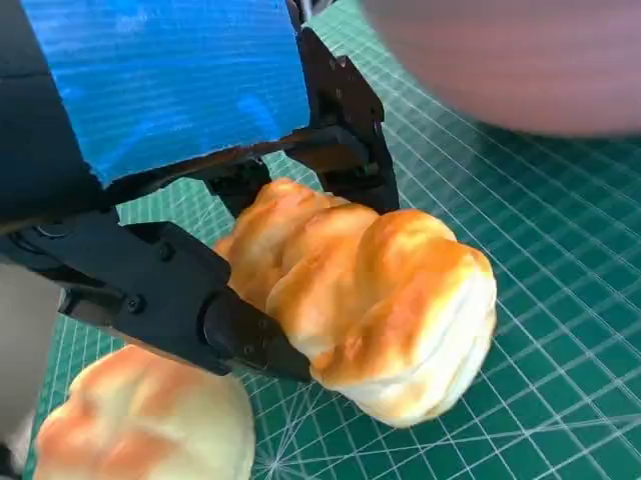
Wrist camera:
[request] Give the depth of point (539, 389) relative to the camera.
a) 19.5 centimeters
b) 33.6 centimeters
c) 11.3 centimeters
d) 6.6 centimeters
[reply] c)
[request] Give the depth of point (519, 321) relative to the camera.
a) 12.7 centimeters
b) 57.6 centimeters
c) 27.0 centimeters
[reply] a)
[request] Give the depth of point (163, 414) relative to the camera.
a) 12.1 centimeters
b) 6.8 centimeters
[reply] a)
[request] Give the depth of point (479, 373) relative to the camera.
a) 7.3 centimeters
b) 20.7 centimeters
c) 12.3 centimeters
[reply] c)
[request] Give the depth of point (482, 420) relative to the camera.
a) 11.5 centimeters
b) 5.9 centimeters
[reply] a)
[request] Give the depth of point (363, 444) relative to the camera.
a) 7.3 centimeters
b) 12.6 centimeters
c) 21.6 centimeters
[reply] b)
